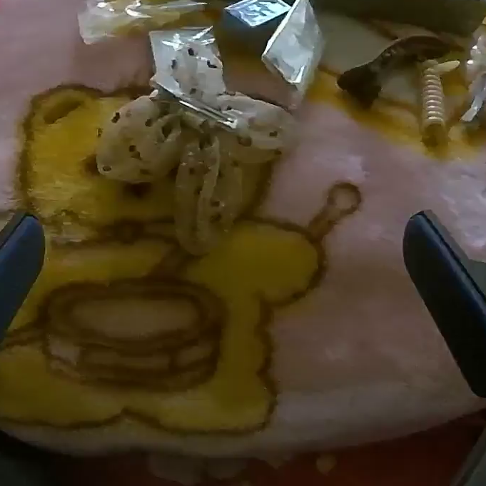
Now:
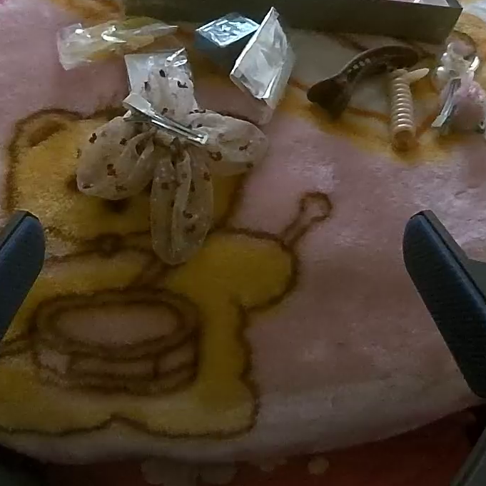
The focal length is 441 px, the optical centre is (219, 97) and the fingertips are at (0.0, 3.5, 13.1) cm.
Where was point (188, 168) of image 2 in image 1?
[217, 153]
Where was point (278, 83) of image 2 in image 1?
[309, 68]
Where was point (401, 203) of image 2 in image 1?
[430, 198]
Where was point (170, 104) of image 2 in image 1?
[198, 85]
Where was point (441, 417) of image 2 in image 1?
[453, 418]
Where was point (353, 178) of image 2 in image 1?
[382, 170]
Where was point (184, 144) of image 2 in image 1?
[213, 127]
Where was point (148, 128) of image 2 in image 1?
[175, 110]
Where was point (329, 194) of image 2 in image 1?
[359, 186]
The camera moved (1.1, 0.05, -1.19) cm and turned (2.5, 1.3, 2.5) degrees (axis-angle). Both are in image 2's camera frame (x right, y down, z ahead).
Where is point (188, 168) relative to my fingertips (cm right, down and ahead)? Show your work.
Same point in image 1: (217, 153)
Lens distortion: small
Corrected for the turn = (217, 153) rotated by (-2.5, -1.3, -2.5) degrees = (210, 173)
Disparity in x = 210 - 188 = 22 px
Pixels from centre = 210 - 219 = -9 px
Depth = (focal length * move right - pixels from centre * move ahead) / disparity = (441 * 1.1 - (-9) * (-1.19)) / 22 = (485.1 - 10.71) / 22 = 474.39 / 22 = 21.6 cm
Right of the camera = (x - centre x) * depth / focal length = (188 - 219) * 21.6 / 441 = -1.5 cm
Down from the camera = (y - centre y) * depth / focal length = (168 - 97) * 21.6 / 441 = 3.5 cm
From the fingertips = (right, down, depth) - fingertips = (-1.5, 3.5, 21.6) - (0.0, 3.5, 13.1) = (-1.5, 0.0, 8.5) cm
Would the fingertips close on that exact spot? no
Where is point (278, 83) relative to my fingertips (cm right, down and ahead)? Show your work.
Same point in image 1: (309, 68)
Lens distortion: small
Corrected for the turn = (309, 68) rotated by (-2.5, -1.3, -2.5) degrees = (298, 84)
Disparity in x = 298 - 278 = 20 px
Pixels from centre = 298 - 219 = 79 px
Depth = (focal length * move right - pixels from centre * move ahead) / disparity = (441 * 1.1 - 79 * (-1.19)) / 20 = (485.1 - (-94.01)) / 20 = 579.11 / 20 = 29.0 cm
Right of the camera = (x - centre x) * depth / focal length = (278 - 219) * 29.0 / 441 = 3.9 cm
Down from the camera = (y - centre y) * depth / focal length = (83 - 97) * 29.0 / 441 = -0.9 cm
From the fingertips = (right, down, depth) - fingertips = (3.9, -0.9, 29.0) - (0.0, 3.5, 13.1) = (3.9, -4.4, 15.9) cm
Would the fingertips close on that exact spot? no
